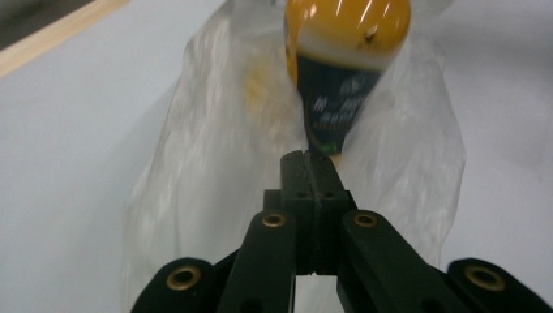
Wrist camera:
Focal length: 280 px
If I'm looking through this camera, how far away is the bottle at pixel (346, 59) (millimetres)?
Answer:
130
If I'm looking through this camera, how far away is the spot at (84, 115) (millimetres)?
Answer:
247
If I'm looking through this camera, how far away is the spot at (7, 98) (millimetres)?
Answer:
252
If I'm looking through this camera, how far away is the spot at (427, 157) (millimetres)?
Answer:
238
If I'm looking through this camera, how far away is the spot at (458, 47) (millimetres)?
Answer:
320
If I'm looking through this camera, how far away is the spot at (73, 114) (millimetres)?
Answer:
247
